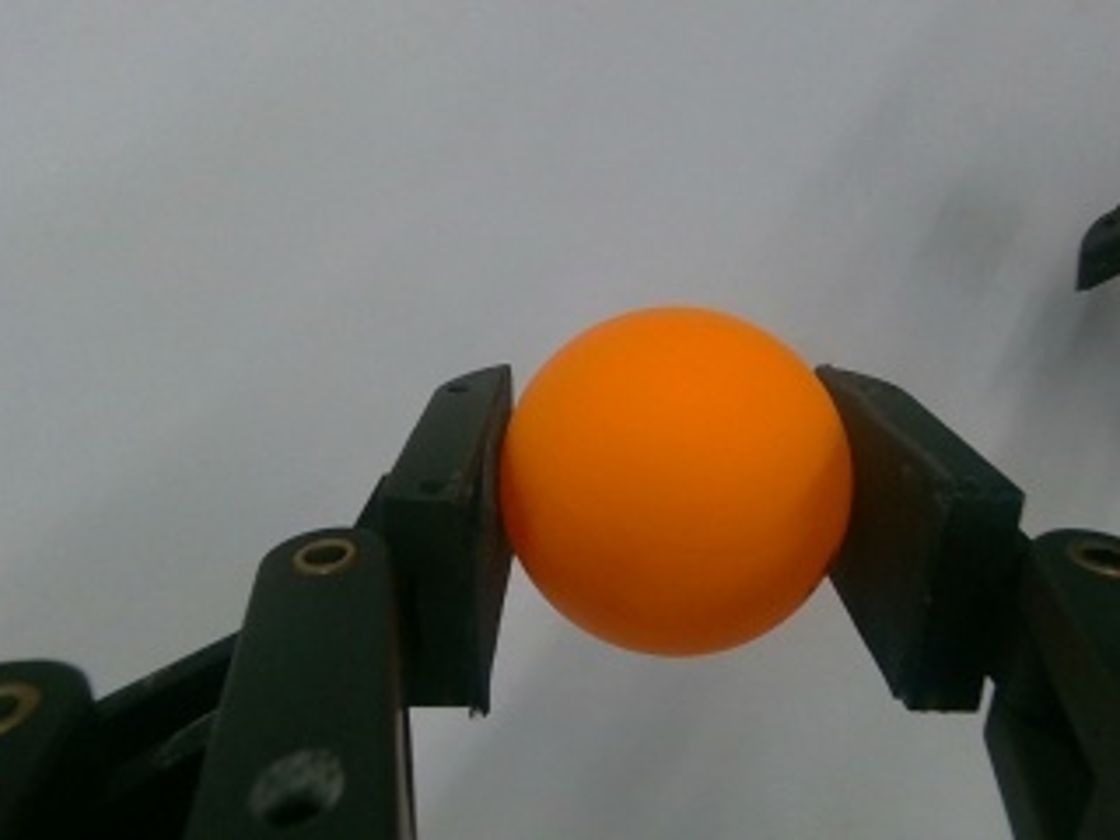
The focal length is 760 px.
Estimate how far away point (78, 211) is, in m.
0.20
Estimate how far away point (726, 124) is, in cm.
26.2
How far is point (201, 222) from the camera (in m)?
0.21
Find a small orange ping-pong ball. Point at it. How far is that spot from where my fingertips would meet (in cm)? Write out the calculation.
Where the fingertips would meet: at (652, 433), depth: about 11.2 cm
Small orange ping-pong ball: at (673, 446), depth: about 8.0 cm
Forward = object depth - fingertip depth = 8.0 - 11.2 = -3.2 cm
Right of the fingertips: about -0.1 cm
Down from the fingertips: about 0.1 cm
Straight-line distance = sqrt(forward^2 + right^2 + down^2) = sqrt((-3.2)^2 + (-0.1)^2 + 0.1^2) = 3.2 cm
